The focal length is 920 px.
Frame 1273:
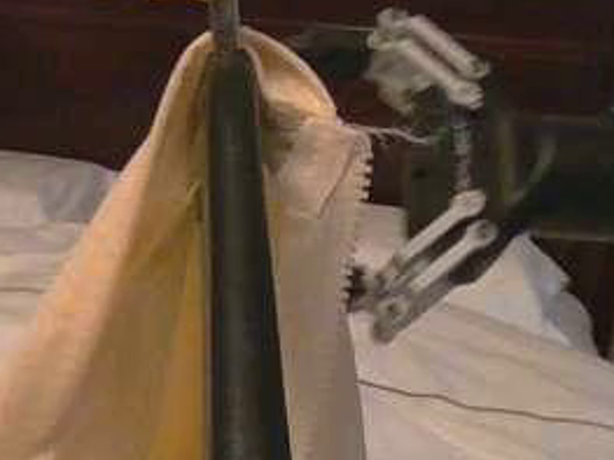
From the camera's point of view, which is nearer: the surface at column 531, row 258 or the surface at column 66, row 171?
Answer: surface at column 531, row 258
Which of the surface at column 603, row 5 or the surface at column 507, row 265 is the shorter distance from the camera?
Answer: surface at column 507, row 265
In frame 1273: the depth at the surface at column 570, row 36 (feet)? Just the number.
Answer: 5.6
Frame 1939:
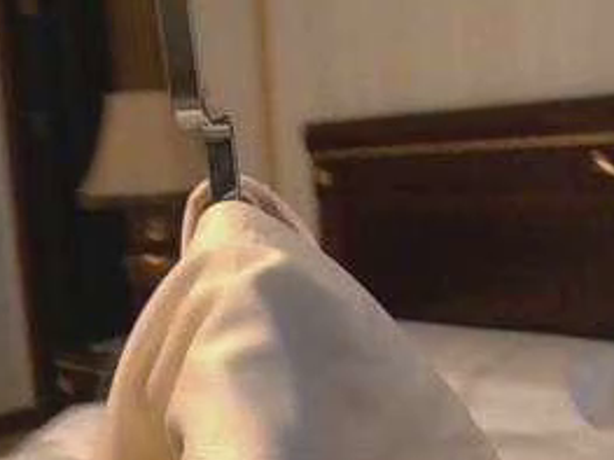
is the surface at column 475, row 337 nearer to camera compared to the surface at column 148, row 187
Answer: yes
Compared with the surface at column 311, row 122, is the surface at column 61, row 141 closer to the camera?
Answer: no
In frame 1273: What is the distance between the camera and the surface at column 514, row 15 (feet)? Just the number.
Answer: 5.7
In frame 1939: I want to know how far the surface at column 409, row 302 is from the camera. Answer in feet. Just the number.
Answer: 7.9
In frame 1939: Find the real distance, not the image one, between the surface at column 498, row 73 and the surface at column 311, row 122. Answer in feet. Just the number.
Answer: 1.9
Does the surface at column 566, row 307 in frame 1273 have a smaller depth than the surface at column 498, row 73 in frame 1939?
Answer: yes
